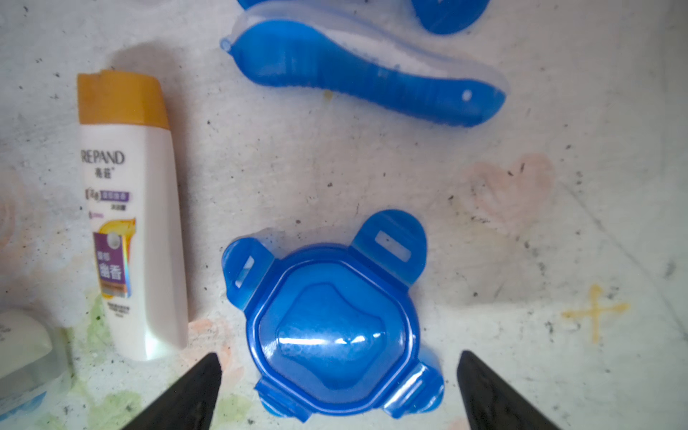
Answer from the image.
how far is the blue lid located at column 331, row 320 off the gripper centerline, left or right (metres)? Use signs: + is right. -0.003
